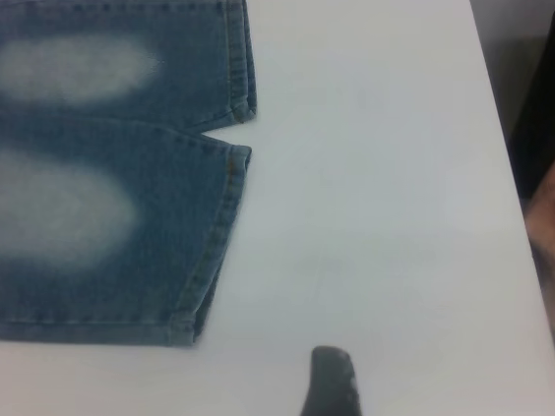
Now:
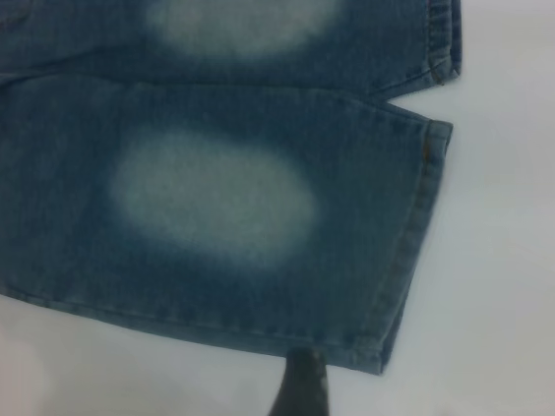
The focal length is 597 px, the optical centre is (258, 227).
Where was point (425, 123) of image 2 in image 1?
[229, 146]
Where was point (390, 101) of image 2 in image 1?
[201, 133]
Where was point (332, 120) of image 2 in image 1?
[150, 145]
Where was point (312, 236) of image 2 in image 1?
[131, 235]
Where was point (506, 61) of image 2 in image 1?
[290, 106]
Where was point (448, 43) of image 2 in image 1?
[245, 94]
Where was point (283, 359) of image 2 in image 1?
[99, 344]
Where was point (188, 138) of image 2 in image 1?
[12, 160]
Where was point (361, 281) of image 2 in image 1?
[176, 269]
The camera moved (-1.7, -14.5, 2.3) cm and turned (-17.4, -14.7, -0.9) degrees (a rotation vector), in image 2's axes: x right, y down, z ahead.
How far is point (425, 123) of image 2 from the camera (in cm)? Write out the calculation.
In image 1: (229, 146)
Lens distortion: small
Corrected for the turn = (229, 146) rotated by (17.4, 14.7, 0.9) degrees = (393, -57)
Parallax in y = -57 − 123 = -180 px
Pixels from centre = -57 − 227 = -284 px
Depth = (focal length × move down − pixels from centre × move ahead) ÷ parallax = (597 × (-14.5) − (-284) × 2.3) ÷ (-180) = (-8656.5 − (-653.2)) ÷ (-180) = -8003.3 ÷ (-180) = 44.5 cm
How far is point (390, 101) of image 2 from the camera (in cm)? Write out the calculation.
In image 1: (201, 133)
Lens distortion: small
Corrected for the turn = (201, 133) rotated by (17.4, 14.7, 0.9) degrees = (362, -71)
Parallax in y = -71 − 101 = -172 px
Pixels from centre = -71 − 227 = -298 px
Depth = (focal length × move down − pixels from centre × move ahead) ÷ parallax = (597 × (-14.5) − (-298) × 2.3) ÷ (-172) = (-8656.5 − (-685.4)) ÷ (-172) = -7971.1 ÷ (-172) = 46.3 cm
